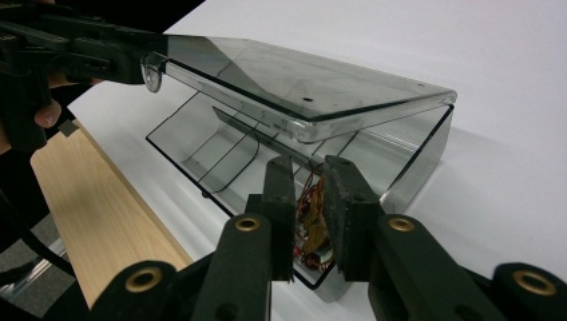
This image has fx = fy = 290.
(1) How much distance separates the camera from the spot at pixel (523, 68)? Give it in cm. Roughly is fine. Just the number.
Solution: 21
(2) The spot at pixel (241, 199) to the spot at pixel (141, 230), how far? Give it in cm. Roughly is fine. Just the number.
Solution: 11
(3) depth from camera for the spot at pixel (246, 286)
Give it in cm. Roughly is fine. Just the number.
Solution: 5
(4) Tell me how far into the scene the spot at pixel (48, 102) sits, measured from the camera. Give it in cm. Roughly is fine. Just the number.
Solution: 22
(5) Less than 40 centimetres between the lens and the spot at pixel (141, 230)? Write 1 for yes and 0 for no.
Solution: 1
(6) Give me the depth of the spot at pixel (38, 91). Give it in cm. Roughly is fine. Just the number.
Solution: 21
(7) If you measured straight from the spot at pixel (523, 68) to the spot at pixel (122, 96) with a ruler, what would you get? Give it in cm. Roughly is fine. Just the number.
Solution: 43
